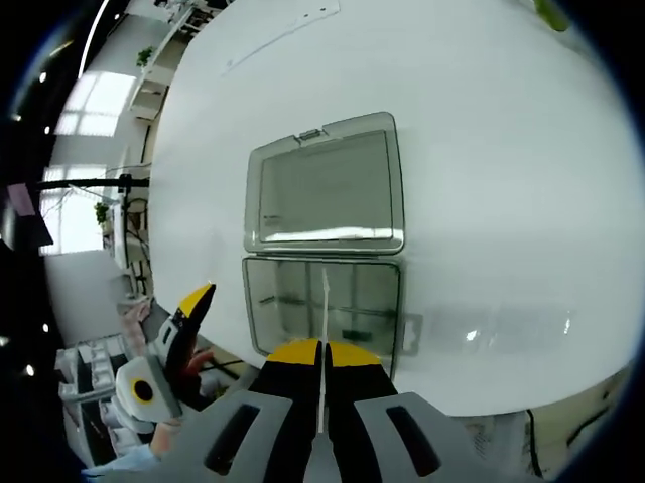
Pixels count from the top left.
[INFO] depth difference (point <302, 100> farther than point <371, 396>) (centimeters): 15
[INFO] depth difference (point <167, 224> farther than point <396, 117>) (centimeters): 27
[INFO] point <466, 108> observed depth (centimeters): 13
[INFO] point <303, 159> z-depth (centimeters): 19
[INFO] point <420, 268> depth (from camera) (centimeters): 17
